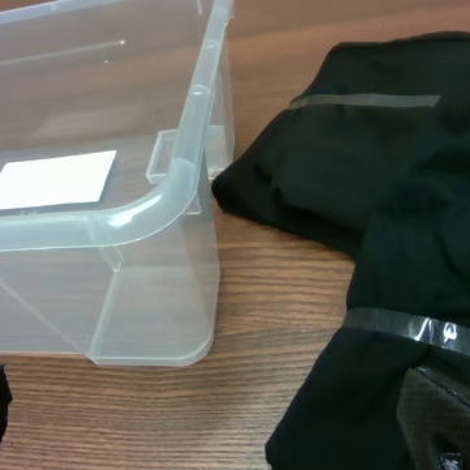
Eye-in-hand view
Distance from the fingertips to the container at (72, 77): 37.1 cm.
